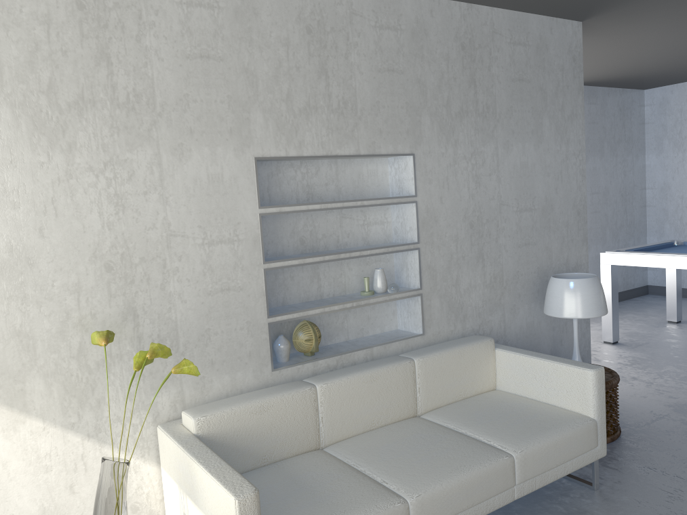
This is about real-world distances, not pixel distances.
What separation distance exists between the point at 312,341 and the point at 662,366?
124 inches

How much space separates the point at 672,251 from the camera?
209 inches

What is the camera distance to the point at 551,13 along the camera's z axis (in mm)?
3681

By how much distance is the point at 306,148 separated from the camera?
112 inches

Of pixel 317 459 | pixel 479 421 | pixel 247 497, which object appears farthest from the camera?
pixel 479 421

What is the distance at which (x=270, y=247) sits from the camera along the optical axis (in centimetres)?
299

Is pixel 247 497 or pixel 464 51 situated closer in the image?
pixel 247 497

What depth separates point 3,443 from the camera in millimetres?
2193

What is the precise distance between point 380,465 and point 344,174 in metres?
1.51

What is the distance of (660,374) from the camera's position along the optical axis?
4.46 m

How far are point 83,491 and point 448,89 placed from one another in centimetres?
262

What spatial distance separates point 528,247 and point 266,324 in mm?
1837

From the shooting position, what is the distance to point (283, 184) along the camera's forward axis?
9.90 ft

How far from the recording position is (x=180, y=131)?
8.20 ft

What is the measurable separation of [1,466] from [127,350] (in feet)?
1.93

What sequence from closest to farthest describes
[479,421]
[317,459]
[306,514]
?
[306,514], [317,459], [479,421]

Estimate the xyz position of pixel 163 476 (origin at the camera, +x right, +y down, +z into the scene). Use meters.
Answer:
(-0.74, 0.90, 2.47)

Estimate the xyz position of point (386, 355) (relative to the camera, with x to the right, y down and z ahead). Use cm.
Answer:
(22, 51, 316)

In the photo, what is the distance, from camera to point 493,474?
2.41m

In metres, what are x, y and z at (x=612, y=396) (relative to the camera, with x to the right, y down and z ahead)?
(1.51, 0.78, 3.38)

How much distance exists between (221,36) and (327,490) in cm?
191

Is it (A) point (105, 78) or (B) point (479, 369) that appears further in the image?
(B) point (479, 369)

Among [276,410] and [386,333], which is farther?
[386,333]
